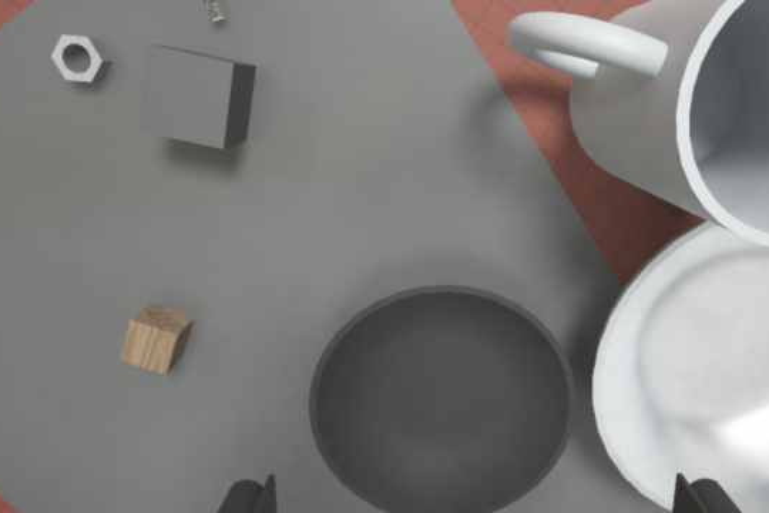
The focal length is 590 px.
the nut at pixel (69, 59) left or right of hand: Left.
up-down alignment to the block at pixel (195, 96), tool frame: 82 millimeters up.
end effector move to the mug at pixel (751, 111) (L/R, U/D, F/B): 115 millimeters right, 77 millimeters up, 127 millimeters forward.
